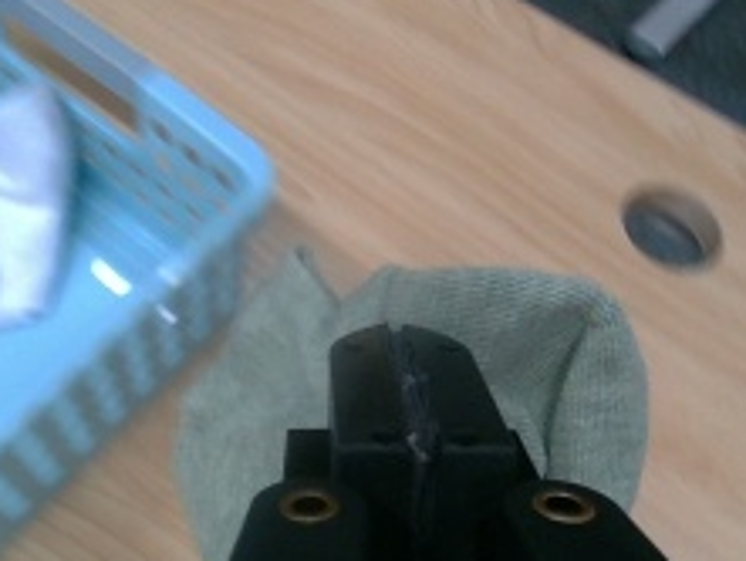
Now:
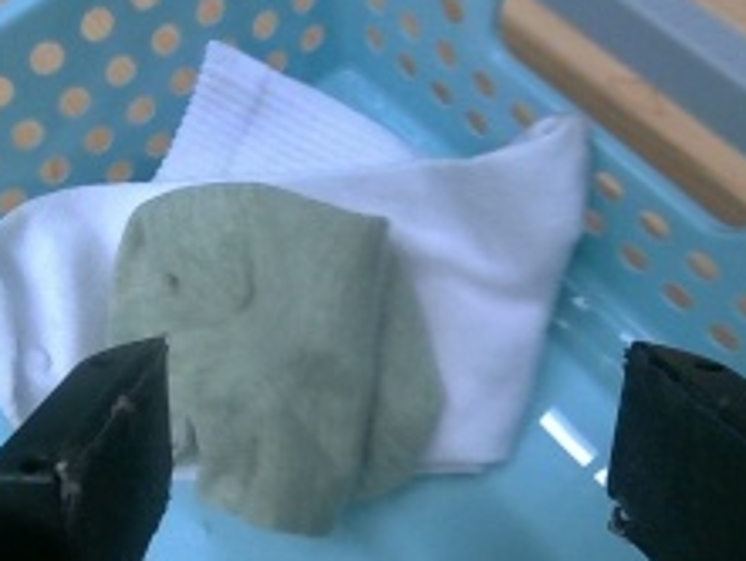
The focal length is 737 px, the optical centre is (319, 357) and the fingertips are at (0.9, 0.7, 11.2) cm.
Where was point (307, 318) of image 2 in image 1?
out of view
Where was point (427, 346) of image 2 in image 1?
out of view
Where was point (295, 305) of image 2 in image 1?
out of view
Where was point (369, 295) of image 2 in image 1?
out of view
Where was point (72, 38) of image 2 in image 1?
out of view
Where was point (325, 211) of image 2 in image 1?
out of view
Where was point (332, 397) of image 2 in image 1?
out of view
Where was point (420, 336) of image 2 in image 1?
out of view
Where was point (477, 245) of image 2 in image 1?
[2, 171]
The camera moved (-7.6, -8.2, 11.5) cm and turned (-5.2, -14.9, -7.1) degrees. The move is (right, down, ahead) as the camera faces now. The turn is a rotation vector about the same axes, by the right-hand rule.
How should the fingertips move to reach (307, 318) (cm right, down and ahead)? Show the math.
Same point in image 1: out of view, so can't triangulate
Depth ≈ 16.8 cm
Right of the camera = (x − centre x) × depth / focal length = (307 − 319) × 16.8 / 737 = -0.3 cm
Down from the camera = (y − centre y) × depth / focal length = (318 − 357) × 16.8 / 737 = -0.9 cm
Offset = (right, down, depth) − fingertips = (-0.3, -0.9, 16.8) − (0.9, 0.7, 11.2) = (-1.2, -1.6, 5.6) cm
If I closed now, would that point be between the fingertips? no
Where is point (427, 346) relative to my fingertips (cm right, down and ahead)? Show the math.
Same point in image 1: out of view, so can't triangulate
Depth ≈ 18.8 cm
Right of the camera = (x − centre x) × depth / focal length = (427 − 319) × 18.8 / 737 = 2.8 cm
Down from the camera = (y − centre y) × depth / focal length = (346 − 357) × 18.8 / 737 = -0.3 cm
Offset = (right, down, depth) − fingertips = (2.8, -0.3, 18.8) − (0.9, 0.7, 11.2) = (1.9, -1.0, 7.6) cm
If I closed now, would that point be between the fingertips? no
